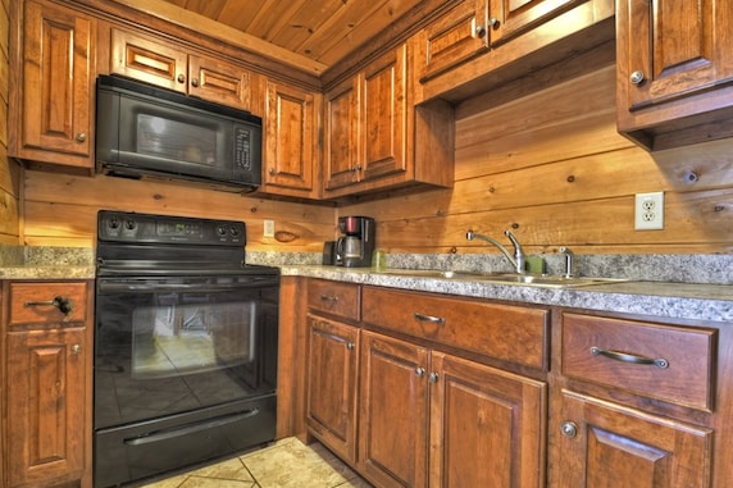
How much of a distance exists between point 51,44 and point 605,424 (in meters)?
2.37

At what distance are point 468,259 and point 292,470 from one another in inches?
48.7

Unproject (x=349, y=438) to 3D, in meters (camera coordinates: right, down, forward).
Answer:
(-0.07, 0.81, 1.59)

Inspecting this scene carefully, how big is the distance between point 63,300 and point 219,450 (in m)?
0.91

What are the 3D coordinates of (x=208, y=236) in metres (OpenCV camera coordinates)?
(-0.88, -0.04, 2.21)

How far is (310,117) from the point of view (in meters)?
2.39

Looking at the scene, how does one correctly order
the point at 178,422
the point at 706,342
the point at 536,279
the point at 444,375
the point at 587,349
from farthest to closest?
the point at 178,422 → the point at 536,279 → the point at 444,375 → the point at 587,349 → the point at 706,342

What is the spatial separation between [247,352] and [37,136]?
49.7 inches

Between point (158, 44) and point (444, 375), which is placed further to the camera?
point (158, 44)

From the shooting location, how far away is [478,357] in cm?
108

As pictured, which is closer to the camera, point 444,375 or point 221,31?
point 444,375

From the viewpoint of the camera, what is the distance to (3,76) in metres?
1.54

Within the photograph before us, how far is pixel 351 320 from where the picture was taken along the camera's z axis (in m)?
1.60

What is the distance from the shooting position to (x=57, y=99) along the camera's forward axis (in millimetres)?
1700

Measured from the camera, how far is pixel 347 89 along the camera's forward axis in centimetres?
219

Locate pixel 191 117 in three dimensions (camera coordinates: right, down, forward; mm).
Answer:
(-859, -626, 1959)

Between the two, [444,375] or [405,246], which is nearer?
[444,375]

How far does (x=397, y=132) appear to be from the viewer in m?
1.85

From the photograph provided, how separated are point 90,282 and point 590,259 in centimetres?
189

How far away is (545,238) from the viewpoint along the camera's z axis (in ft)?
5.00

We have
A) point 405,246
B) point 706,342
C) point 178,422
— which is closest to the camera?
point 706,342

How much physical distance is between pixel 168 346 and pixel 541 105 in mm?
1850

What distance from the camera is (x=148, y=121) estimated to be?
1.84m
